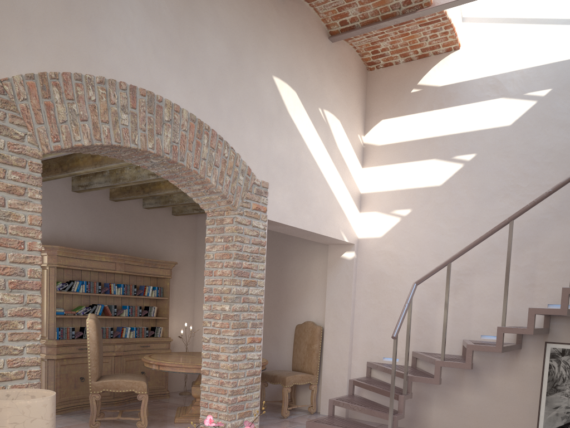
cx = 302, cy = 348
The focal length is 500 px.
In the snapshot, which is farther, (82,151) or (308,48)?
(308,48)

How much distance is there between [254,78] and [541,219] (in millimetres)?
3194

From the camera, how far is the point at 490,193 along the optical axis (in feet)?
18.1

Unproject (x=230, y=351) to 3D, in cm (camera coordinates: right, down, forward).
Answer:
(-66, 3, 462)

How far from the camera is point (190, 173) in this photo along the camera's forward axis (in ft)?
13.4

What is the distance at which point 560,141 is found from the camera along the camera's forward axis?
512 cm

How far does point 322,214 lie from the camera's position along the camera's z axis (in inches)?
224

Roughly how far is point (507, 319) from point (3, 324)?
4710mm

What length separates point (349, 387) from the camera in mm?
6054

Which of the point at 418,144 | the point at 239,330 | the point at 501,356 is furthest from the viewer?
the point at 418,144

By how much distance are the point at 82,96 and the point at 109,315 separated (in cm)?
378

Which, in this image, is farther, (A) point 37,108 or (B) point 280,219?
(B) point 280,219

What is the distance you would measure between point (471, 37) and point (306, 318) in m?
3.77

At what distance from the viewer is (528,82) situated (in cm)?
527

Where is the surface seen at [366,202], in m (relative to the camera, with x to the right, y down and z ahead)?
(0.81, -1.84, 6.36)

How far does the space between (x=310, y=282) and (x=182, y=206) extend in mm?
2307

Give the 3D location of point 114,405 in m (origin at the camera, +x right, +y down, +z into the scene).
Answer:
(-2.46, 0.74, 6.62)

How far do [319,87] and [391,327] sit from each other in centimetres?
282

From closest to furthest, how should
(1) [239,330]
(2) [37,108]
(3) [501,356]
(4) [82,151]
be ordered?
(2) [37,108] → (4) [82,151] → (1) [239,330] → (3) [501,356]

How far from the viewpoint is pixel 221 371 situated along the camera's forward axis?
470cm

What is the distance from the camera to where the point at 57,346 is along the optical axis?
593cm

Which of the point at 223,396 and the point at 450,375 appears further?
the point at 450,375

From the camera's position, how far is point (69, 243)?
6294 mm
